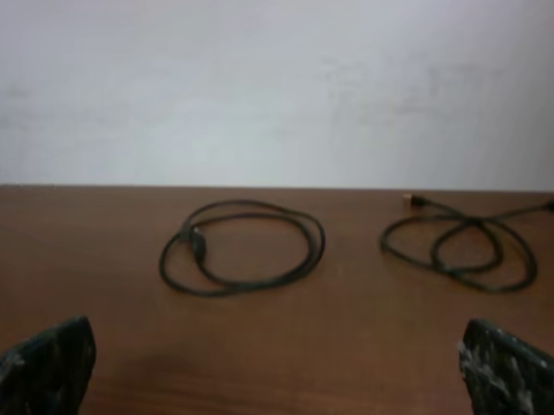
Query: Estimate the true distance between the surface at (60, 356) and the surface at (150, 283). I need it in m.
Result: The real-world distance between the surface at (60, 356) and the surface at (150, 283) is approximately 0.368m.
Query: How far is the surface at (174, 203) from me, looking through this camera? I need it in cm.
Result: The camera sees the surface at (174, 203) at a depth of 61.5cm.
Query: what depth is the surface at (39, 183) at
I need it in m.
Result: The camera sees the surface at (39, 183) at a depth of 0.717m.
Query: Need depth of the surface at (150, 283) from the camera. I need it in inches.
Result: In this image, the depth of the surface at (150, 283) is roughly 17.0in.
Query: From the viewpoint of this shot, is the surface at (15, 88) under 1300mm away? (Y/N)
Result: Y
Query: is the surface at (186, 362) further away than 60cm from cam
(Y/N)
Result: N
